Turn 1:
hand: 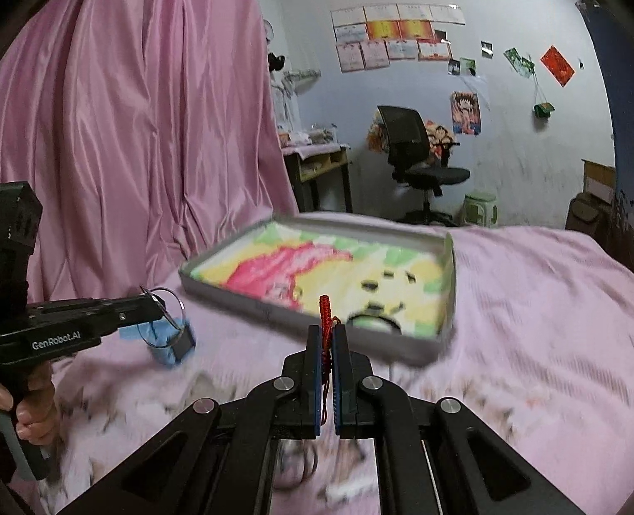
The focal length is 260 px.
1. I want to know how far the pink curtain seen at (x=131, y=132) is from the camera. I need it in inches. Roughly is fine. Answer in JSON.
{"estimate_in": 19}
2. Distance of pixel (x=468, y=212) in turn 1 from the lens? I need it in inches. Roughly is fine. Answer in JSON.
{"estimate_in": 68}
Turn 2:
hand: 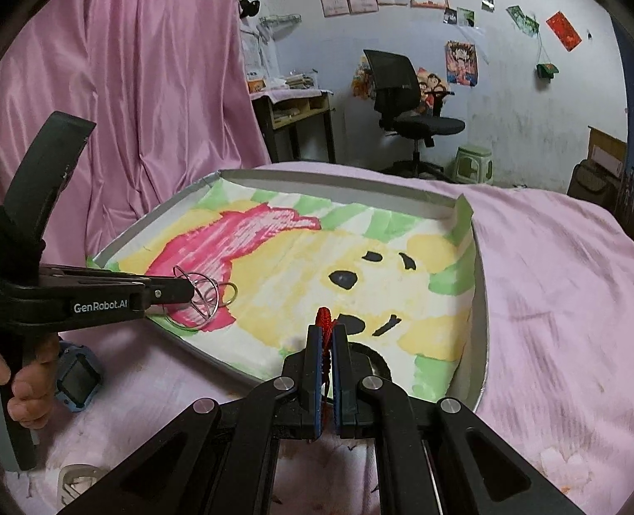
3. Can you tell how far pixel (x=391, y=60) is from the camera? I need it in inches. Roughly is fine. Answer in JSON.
{"estimate_in": 51}
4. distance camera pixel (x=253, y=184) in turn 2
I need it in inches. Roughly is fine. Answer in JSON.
{"estimate_in": 14}
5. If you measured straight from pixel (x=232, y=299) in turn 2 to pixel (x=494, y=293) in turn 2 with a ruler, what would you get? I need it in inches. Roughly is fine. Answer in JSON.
{"estimate_in": 9}
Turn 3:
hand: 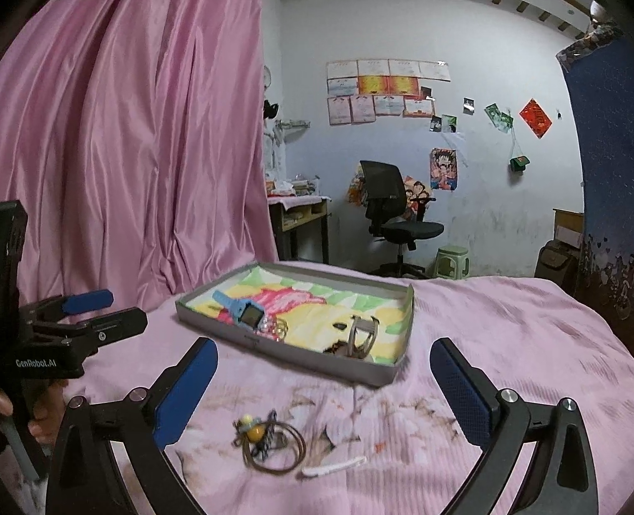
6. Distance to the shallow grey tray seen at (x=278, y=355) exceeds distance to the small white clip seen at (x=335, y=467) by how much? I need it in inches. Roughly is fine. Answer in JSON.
{"estimate_in": 6}
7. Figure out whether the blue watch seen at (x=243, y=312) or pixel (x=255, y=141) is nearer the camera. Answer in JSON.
{"estimate": "blue watch seen at (x=243, y=312)"}
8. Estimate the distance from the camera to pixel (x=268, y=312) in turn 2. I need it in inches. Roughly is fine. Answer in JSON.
{"estimate_in": 7}
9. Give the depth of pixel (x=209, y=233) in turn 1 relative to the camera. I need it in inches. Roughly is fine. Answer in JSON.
{"estimate_in": 32}
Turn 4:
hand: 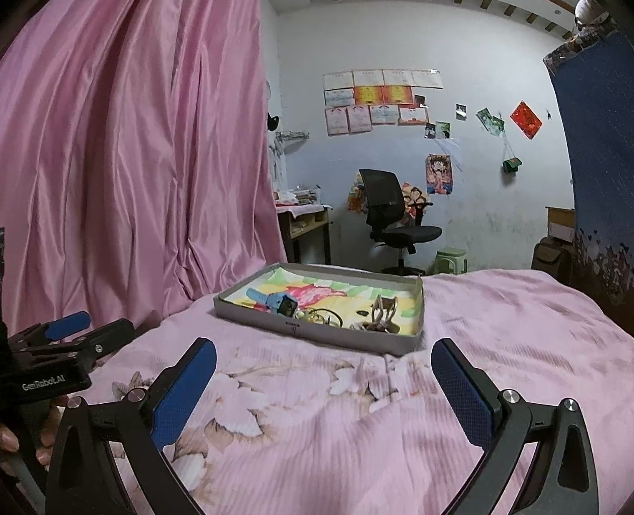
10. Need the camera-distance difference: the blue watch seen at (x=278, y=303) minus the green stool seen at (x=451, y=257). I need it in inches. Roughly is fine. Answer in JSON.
{"estimate_in": -59}
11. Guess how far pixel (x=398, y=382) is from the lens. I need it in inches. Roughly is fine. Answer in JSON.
{"estimate_in": 10}
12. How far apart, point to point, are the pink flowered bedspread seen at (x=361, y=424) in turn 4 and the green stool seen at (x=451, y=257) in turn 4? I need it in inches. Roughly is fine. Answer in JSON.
{"estimate_in": 80}
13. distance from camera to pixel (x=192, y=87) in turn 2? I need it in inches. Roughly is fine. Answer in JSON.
{"estimate_in": 28}
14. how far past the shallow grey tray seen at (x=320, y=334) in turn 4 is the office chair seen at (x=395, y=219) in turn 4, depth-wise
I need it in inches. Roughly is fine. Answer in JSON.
{"estimate_in": 66}
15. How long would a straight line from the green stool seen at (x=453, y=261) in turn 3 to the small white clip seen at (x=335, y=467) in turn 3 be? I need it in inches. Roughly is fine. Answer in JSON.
{"estimate_in": 78}
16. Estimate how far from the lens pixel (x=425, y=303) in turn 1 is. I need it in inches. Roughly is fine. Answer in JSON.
{"estimate_in": 11}
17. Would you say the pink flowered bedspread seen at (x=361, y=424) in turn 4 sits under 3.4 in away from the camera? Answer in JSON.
{"estimate": false}
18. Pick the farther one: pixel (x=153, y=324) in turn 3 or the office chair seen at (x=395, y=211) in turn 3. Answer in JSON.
{"estimate": "office chair seen at (x=395, y=211) in turn 3"}
